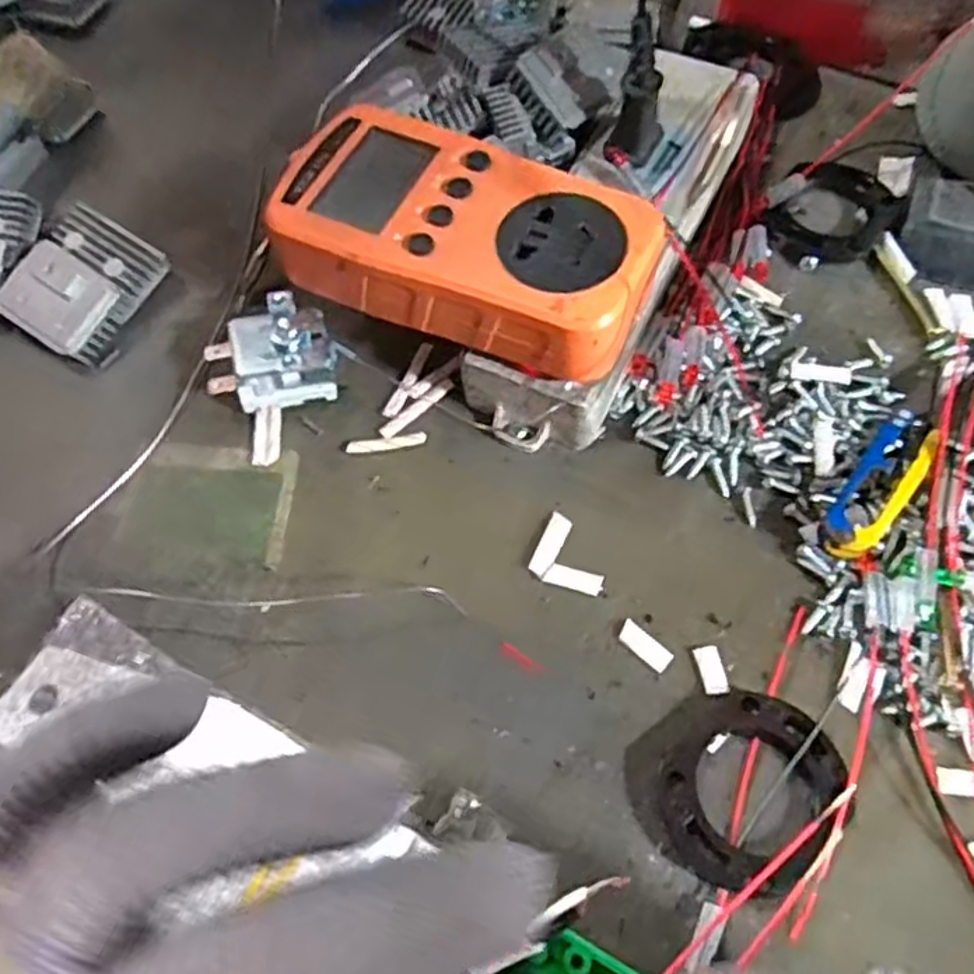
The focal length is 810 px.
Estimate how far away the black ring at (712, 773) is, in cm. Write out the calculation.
Opposite edges: (804, 712), (691, 873)
Physical size across the line of sight ~ 6.0 cm
Size in the image = sqrt((804 - 691)**2 + (873 - 712)**2) = 197 px
Depth = focal length * physical size / size in the image = 810 * 6.0 / 197 = 24.7 cm
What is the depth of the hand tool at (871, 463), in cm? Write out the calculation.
Opposite edges: (934, 428), (851, 559)
Physical size across the line of sight ~ 5.4 cm
Size in the image = sqrt((934 - 851)**2 + (559 - 428)**2) = 155 px
Depth = focal length * physical size / size in the image = 810 * 5.4 / 155 = 28.2 cm
